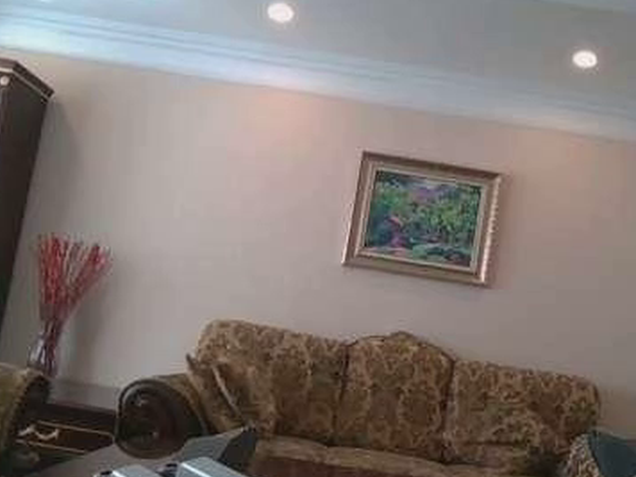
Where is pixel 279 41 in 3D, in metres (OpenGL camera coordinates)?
(-0.198, 1.063, -3.901)

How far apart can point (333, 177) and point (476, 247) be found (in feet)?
2.85

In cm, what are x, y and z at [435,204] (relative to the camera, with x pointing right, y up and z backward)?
(64.5, 18.5, -380.6)

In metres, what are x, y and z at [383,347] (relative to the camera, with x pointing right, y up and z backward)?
(0.333, -0.551, -3.500)

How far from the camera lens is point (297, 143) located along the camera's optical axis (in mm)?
3935

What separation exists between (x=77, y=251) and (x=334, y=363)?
5.026ft

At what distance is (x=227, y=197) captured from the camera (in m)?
3.92

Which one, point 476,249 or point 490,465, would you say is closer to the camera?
point 490,465

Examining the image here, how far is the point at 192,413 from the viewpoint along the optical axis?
9.541ft

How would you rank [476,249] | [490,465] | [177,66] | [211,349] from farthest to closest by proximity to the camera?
[177,66]
[476,249]
[211,349]
[490,465]

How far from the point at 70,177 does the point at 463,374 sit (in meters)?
2.38

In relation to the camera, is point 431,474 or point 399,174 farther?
point 399,174

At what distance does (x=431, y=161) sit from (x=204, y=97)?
51.60 inches

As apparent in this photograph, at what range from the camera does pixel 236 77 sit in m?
4.03

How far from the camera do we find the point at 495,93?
12.626 feet

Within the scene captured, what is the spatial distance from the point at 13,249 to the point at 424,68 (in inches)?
95.30

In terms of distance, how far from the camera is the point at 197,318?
150.57 inches

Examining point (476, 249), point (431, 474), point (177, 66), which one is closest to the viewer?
point (431, 474)

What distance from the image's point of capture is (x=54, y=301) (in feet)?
12.21

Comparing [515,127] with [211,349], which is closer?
[211,349]

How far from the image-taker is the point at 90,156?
158.23 inches

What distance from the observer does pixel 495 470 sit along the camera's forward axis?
10.028 ft

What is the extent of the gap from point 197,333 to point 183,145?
3.406 ft
